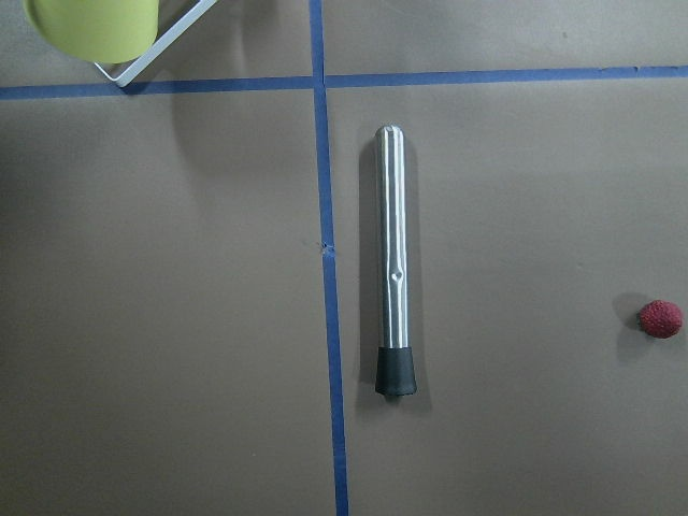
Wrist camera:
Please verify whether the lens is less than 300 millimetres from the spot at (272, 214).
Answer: No.
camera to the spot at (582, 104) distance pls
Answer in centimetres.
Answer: 41.3 centimetres.
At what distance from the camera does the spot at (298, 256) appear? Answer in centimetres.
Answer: 39.6 centimetres.
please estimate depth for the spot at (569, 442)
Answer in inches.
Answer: 16.1 inches.
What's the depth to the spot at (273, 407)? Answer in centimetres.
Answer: 39.4 centimetres.
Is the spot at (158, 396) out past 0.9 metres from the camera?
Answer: No.
